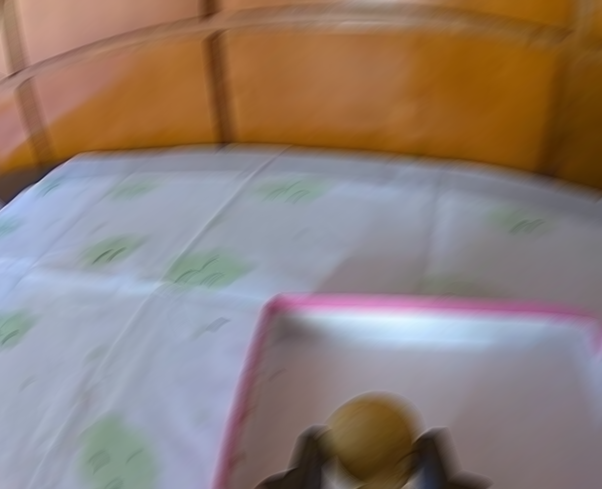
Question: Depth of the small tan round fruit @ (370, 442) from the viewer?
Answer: Estimated at 9 centimetres.

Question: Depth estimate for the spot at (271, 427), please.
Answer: Around 19 centimetres.

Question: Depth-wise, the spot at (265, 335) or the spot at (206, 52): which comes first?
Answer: That's the spot at (265, 335).

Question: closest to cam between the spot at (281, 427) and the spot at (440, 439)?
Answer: the spot at (440, 439)

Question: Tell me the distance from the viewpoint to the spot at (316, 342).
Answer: Depth: 24 centimetres.

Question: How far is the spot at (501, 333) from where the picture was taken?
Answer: It's 22 centimetres away.

